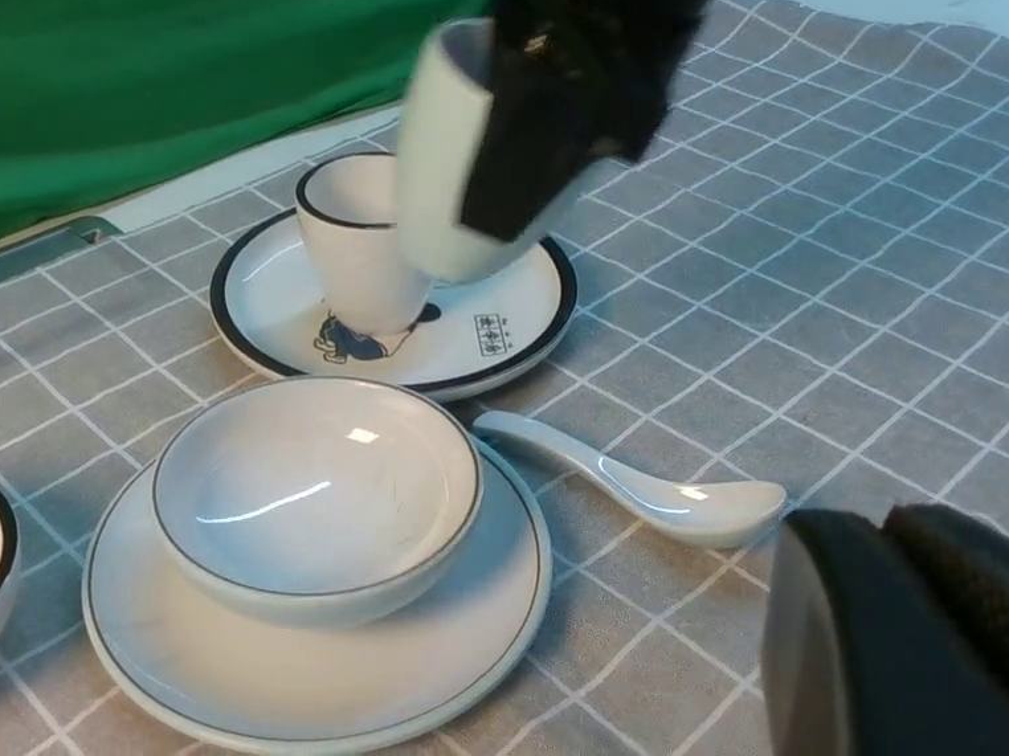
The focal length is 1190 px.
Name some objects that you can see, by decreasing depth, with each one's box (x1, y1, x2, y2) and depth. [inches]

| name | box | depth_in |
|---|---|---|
| white plate | [211, 211, 577, 402] | 24.7 |
| white bowl | [152, 376, 483, 628] | 19.4 |
| white ceramic spoon | [473, 410, 787, 549] | 19.3 |
| white plate | [82, 446, 552, 756] | 17.1 |

